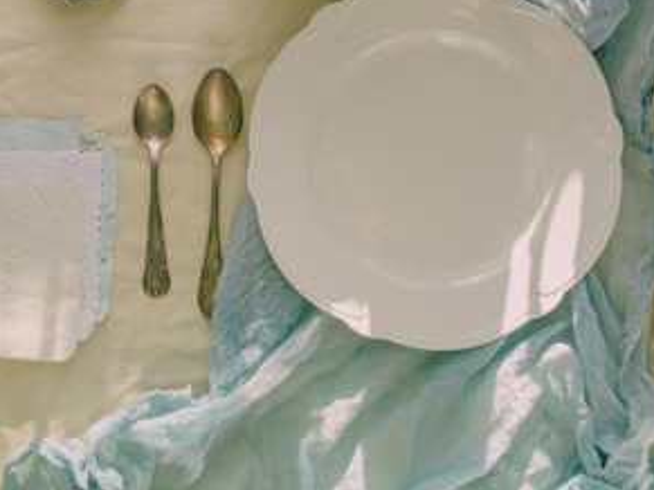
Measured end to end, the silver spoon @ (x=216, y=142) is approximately 0.5 ft.
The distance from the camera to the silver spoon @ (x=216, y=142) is 4.0 ft.
